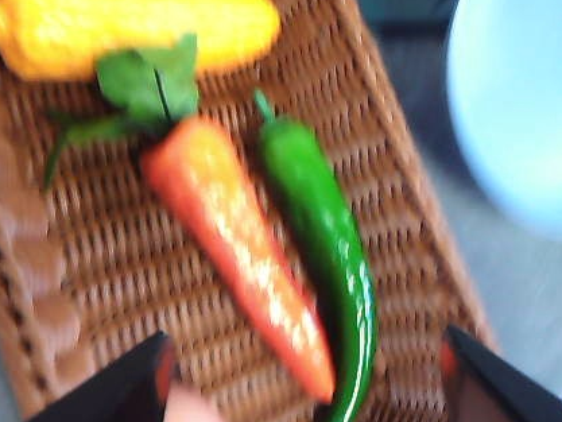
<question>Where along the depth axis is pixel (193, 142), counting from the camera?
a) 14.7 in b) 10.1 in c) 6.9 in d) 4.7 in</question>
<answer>b</answer>
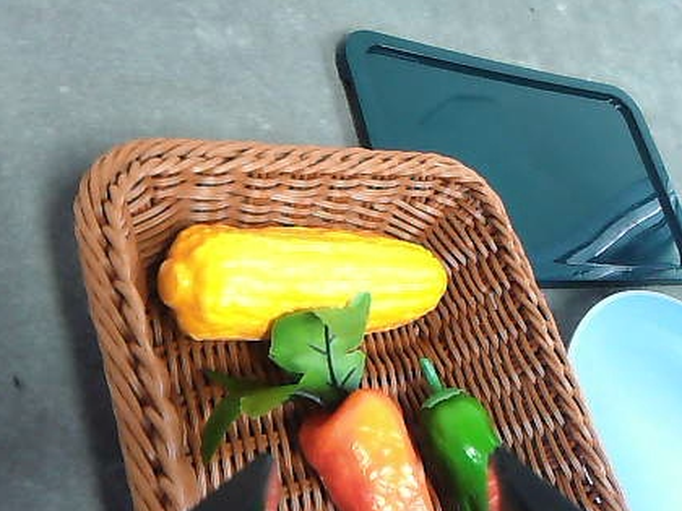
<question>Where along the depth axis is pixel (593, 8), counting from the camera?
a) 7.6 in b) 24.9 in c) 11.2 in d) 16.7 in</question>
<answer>b</answer>
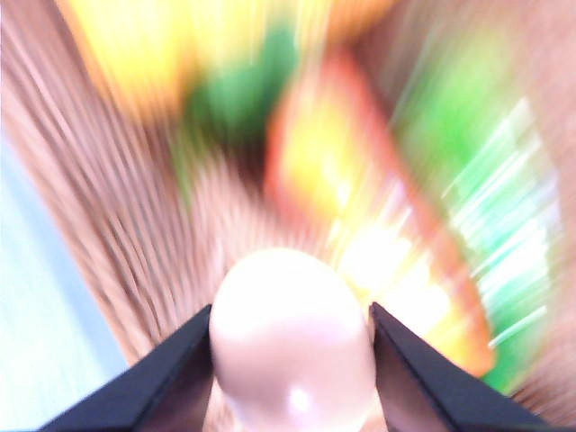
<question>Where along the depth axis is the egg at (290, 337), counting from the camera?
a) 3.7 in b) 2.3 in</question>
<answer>a</answer>
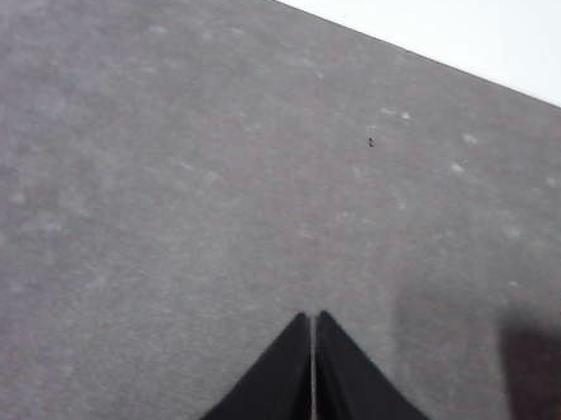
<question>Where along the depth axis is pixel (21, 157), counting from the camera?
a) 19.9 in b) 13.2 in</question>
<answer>b</answer>
